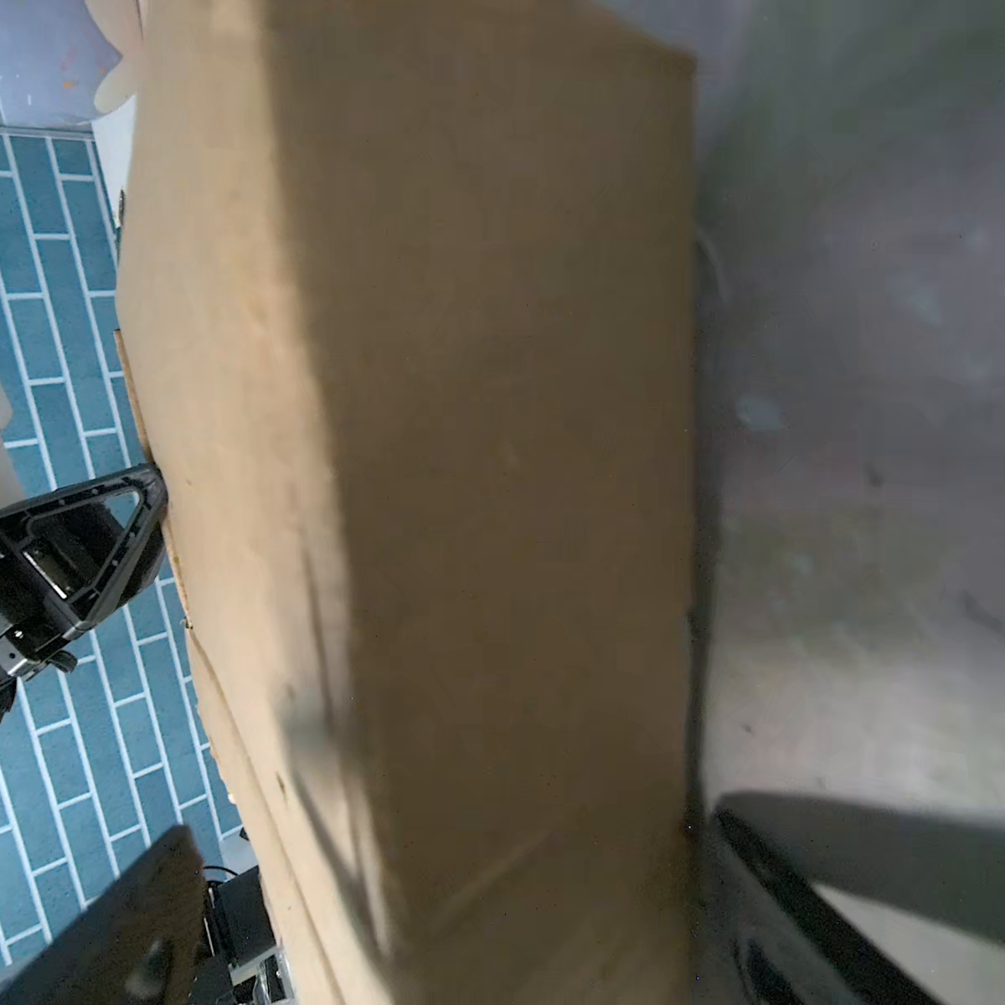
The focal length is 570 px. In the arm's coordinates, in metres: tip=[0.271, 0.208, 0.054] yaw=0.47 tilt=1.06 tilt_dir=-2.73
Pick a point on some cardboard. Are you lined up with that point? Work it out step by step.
Cardboard: pixel (404, 287)
Where the gripper would land if lowered vertically: (609, 756)
Offset right in the picture ≈ 0.007 m (measured in the arm's xy plane; from this camera angle, the point appears left of the landing spot)
Offset up in the picture ≈ 0.083 m
Picture right, in the arm's axes = (cos(yaw), sin(yaw)) = (cos(0.47), sin(0.47)) = (0.892, 0.453)
Picture up, in the arm's axes = (-sin(yaw), cos(yaw)) = (-0.453, 0.892)
Move = offset right × picture right + offset up × picture up = 0.007 × (0.892, 0.453) + 0.083 × (-0.453, 0.892) = (-0.031, 0.077) m
New position = tip + move = (0.271, 0.208) + (-0.031, 0.077) = (0.240, 0.285) m
Distance to move = √((-0.031)² + 0.077²) = 0.083 m
Lined up (within 0.02 m)? 0.083 ≥ 0.02, so no
